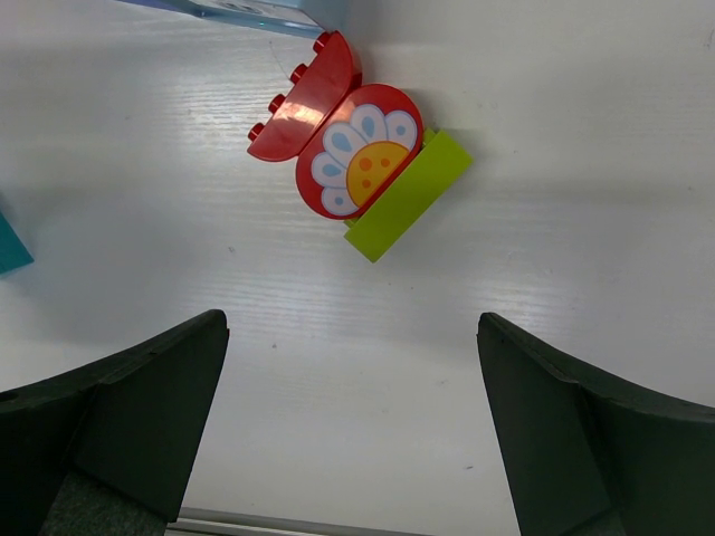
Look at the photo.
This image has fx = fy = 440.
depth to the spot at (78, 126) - 23.2 centimetres.
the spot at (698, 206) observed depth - 20.5 centimetres.
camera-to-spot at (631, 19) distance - 18.5 centimetres.
